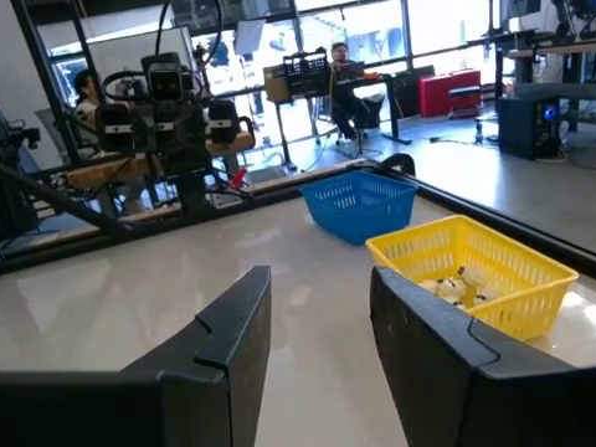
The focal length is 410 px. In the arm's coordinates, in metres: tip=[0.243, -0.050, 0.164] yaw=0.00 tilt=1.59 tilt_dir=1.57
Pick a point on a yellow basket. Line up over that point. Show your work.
Yellow basket: at (471, 282)
Spot straight below the gripper: below the picture
Gap right in the picture ~ 0.133 m
Gap up in the picture ~ 0.244 m
Picture right, in the arm's axes = (cos(yaw), sin(yaw)) = (cos(0.00), sin(0.00)) = (1.000, 0.000)
Picture up, in the arm's axes = (-sin(yaw), cos(yaw)) = (0.000, 1.000)
Move = gap right * picture right + gap up * picture up = 0.133 * (1.000, 0.000) + 0.244 * (0.000, 1.000) = (0.133, 0.244) m
Target = tip + move = (0.243, -0.050) + (0.133, 0.244) = (0.376, 0.194) m
Distance to move = sqrt(0.133**2 + 0.244**2) = 0.278 m
Lined up to begin with (within 0.02 m)? 0.278 >= 0.02, so no
